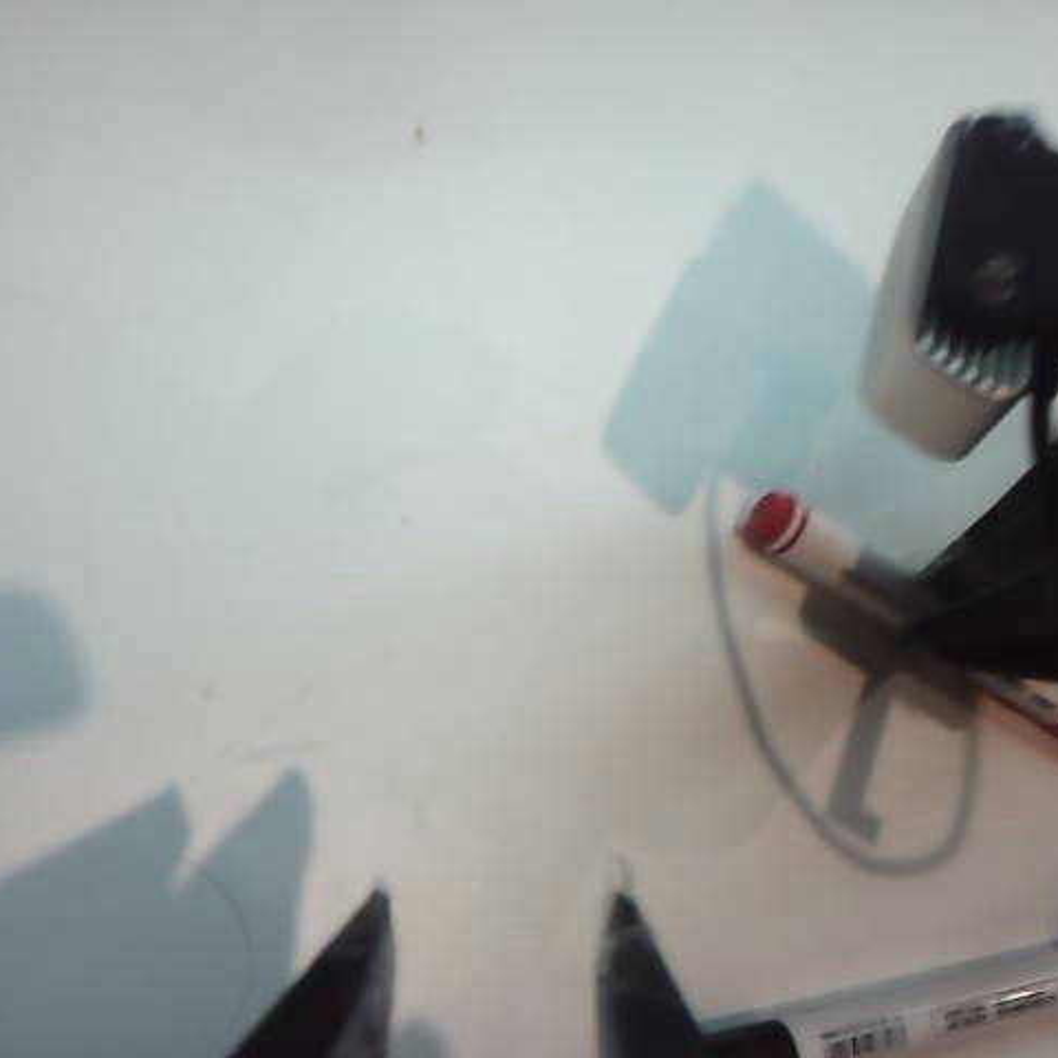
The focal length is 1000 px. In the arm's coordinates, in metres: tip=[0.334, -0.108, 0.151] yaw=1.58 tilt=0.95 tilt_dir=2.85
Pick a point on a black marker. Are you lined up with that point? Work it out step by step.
Black marker: at (953, 995)
Going straight down, the gripper lands at: (308, 928)
Offset right in the image ~ 0.154 m
Offset up in the image ~ -0.011 m
Image right, in the arm's axes = (cos(yaw), sin(yaw)) = (cos(1.58), sin(1.58)) = (-0.009, 1.000)
Image up, in the arm's axes = (-sin(yaw), cos(yaw)) = (-1.000, -0.009)
Move = offset right * image right + offset up * image up = 0.154 * (-0.009, 1.000) + (-0.011) * (-1.000, -0.009) = (0.010, 0.154) m
New position = tip + move = (0.334, -0.108) + (0.010, 0.154) = (0.344, 0.046) m
Distance to move = sqrt(0.010**2 + 0.154**2) = 0.154 m
Lined up (within 0.02 m)? 0.154 >= 0.02, so no
